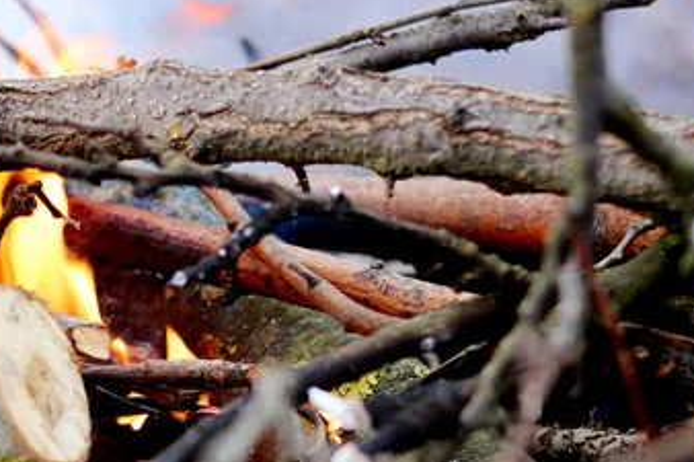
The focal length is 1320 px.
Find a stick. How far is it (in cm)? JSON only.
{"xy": [253, 274], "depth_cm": 65.2}
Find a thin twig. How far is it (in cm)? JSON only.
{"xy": [290, 267], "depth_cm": 63.8}
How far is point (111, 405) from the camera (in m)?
0.57
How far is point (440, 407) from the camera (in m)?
0.43
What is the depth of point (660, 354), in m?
0.48
